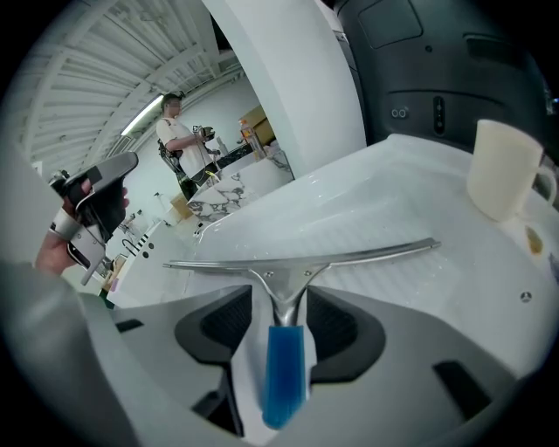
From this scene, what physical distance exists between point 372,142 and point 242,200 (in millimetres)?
549

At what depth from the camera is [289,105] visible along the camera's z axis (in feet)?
0.827

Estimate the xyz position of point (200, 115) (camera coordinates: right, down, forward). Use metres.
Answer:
(-1.982, -2.669, 2.486)

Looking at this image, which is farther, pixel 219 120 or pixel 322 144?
pixel 219 120

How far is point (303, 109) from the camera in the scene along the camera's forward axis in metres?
0.264

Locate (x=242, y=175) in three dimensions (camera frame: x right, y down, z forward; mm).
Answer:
(-140, -178, 476)

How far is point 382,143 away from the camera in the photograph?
215 millimetres

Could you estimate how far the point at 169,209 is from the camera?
138.75 inches

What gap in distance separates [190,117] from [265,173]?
3831 mm

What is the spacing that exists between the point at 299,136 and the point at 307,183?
0.175m

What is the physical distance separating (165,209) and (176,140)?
3.763 metres

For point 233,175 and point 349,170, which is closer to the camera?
point 349,170

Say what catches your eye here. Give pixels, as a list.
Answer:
- blue handle (285,372)

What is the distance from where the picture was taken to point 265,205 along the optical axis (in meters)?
0.224

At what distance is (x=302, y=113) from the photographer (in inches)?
10.56

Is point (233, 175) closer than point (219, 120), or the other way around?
point (233, 175)

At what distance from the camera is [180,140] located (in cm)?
95.0

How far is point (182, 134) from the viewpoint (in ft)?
3.262
